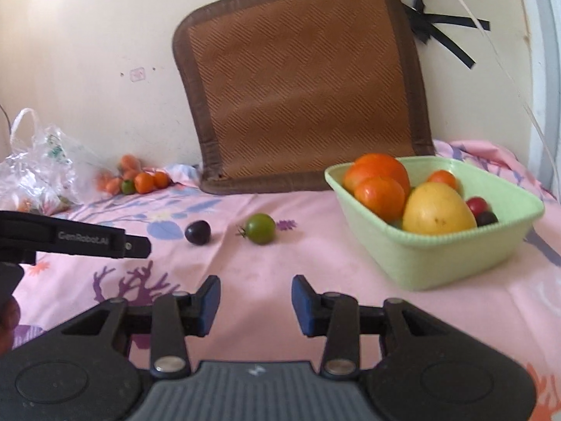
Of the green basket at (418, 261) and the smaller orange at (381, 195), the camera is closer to the green basket.
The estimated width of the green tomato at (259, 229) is 3.0 cm.
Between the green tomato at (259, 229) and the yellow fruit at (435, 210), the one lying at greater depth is the green tomato.
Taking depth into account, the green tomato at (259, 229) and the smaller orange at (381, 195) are 11.4 cm apart.
